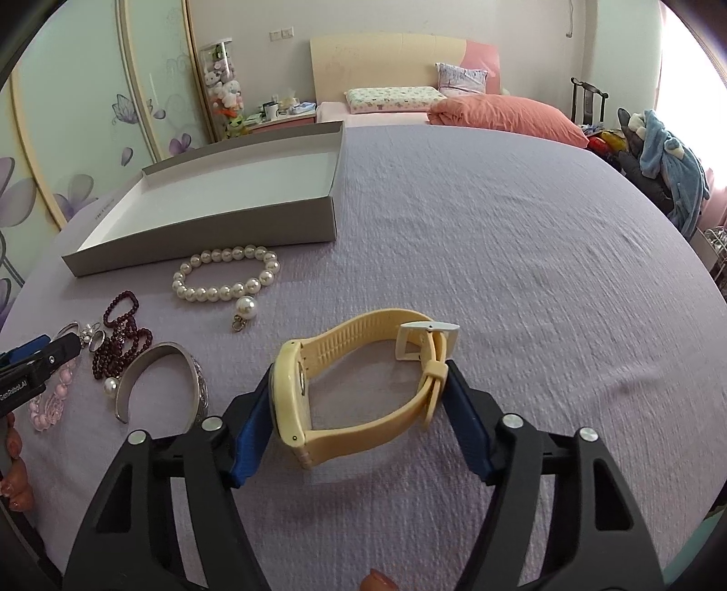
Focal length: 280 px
How far away does the surface at <159, 127> sit from the point where this was shot? Around 106.6 centimeters
distance camera the surface at <332, 482> Around 9.5 centimeters
camera to the surface at <505, 164> distance pls Around 28.3 centimeters
Does the surface at <386, 498> lie farther from the camera than the surface at <549, 264>? True or false? False
Tell me the distance from the camera to the surface at <520, 307>. Around 14.6 centimeters
How much is the distance from the surface at <520, 307> to the surface at <386, 498>? Around 12.4 centimeters
Camera-to-surface at <341, 238> range? Around 19.4 centimeters
Using depth, how far is the surface at <332, 482> from the surface at <159, 127>? Around 182.9 centimeters
